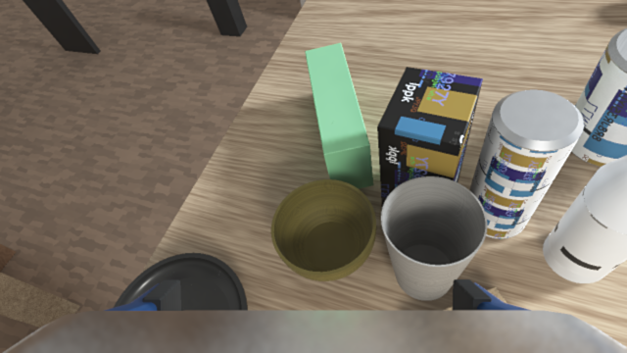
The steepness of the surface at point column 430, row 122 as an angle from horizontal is 0 degrees.
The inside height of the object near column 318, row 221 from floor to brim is 1.7 in.
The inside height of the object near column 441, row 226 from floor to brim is 3.7 in.
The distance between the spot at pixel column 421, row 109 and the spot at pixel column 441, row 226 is 4.1 in.
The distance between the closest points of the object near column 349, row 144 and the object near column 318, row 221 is 0.5 in.
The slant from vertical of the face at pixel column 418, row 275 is 5 degrees.
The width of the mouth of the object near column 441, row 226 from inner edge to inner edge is 2.6 in.
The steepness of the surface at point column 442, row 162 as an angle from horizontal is 90 degrees.
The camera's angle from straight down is 36 degrees.
